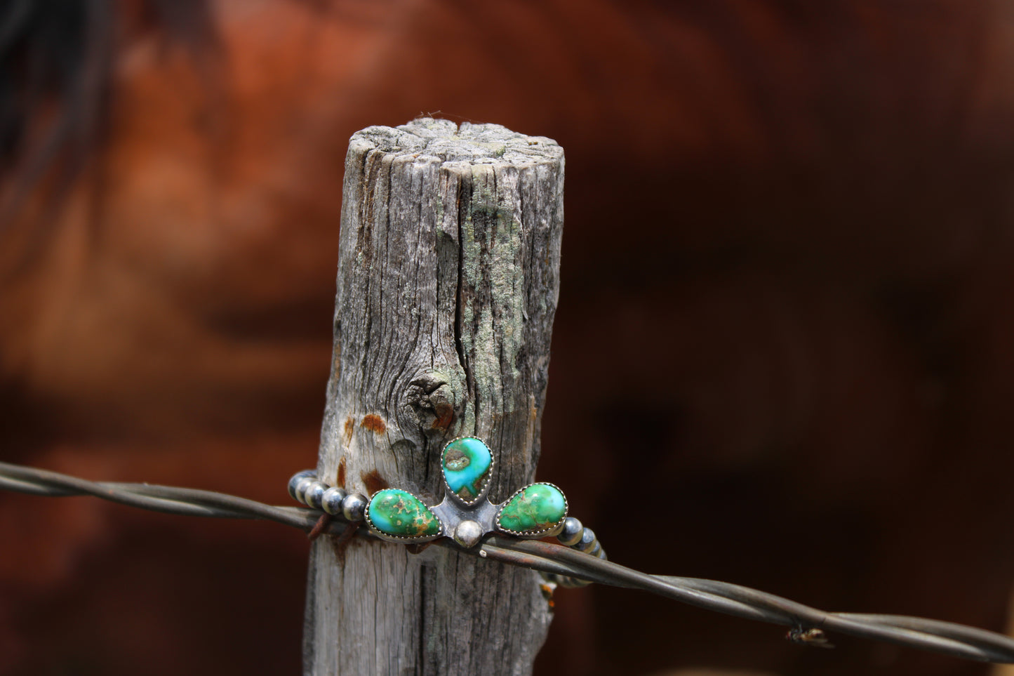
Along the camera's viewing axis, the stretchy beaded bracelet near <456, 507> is 11in out.
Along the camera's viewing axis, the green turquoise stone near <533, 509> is 11in out.
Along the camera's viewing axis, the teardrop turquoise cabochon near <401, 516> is 11in out.
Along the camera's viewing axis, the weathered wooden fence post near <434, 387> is 11in out.
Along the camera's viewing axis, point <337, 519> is 11in out.
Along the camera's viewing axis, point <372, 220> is 11in out.
